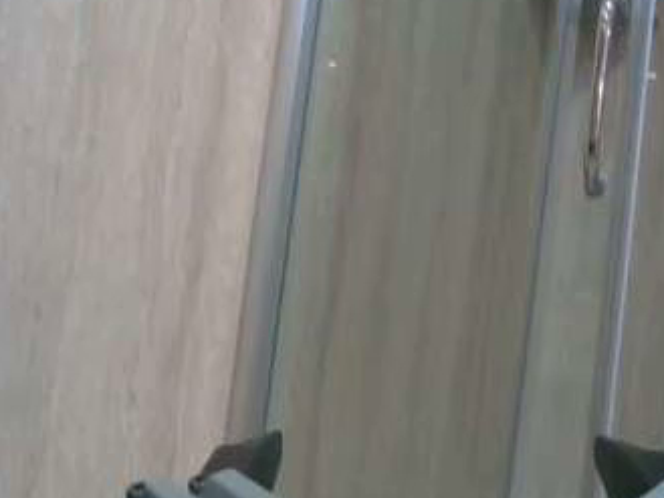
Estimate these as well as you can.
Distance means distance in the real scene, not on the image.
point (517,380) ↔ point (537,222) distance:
12.0 centimetres
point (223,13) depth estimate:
80.6 centimetres
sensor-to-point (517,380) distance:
63.8 centimetres
